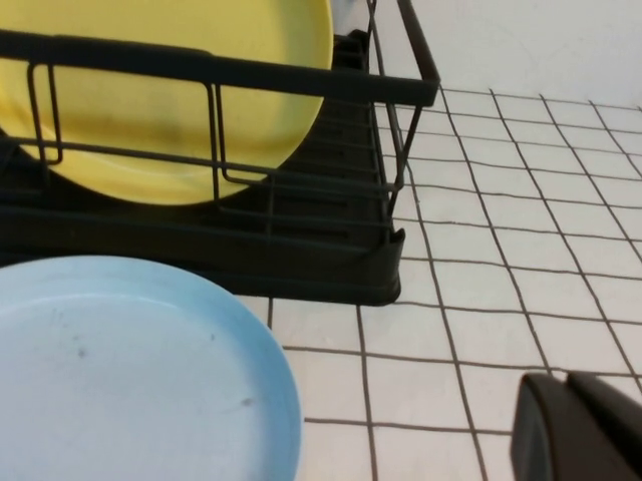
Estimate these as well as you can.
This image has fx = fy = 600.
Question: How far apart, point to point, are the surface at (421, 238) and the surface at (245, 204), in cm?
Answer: Straight line: 12.1 cm.

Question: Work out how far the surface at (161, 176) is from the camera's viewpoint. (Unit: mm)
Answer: I'd estimate 360 mm.

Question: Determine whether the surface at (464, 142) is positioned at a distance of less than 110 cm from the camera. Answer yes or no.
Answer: Yes

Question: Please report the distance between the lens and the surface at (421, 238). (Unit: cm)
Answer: The camera is 40.6 cm from the surface at (421, 238).

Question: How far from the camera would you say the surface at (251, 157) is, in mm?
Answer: The camera is 358 mm from the surface at (251, 157).

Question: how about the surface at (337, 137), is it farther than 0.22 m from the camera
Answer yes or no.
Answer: Yes

